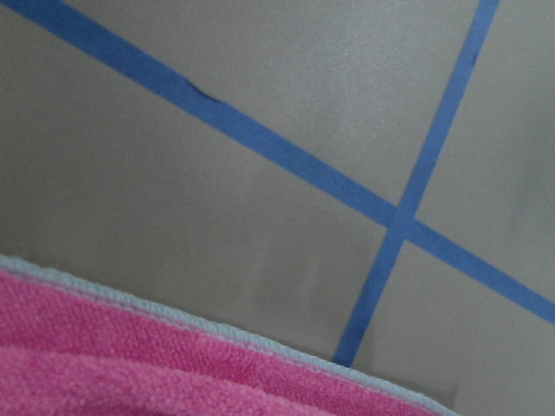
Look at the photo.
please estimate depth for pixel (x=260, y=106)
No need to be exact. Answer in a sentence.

Looking through the camera, pixel (x=260, y=106) is about 16 centimeters away.

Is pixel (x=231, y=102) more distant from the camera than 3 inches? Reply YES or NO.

YES

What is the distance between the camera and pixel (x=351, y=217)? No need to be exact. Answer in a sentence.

In this image, the depth of pixel (x=351, y=217) is roughly 18 centimeters.

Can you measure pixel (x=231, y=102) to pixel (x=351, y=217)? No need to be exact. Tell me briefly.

Straight-line distance, pixel (x=231, y=102) to pixel (x=351, y=217): 7 centimeters.

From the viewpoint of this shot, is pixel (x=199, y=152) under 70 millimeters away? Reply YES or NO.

NO

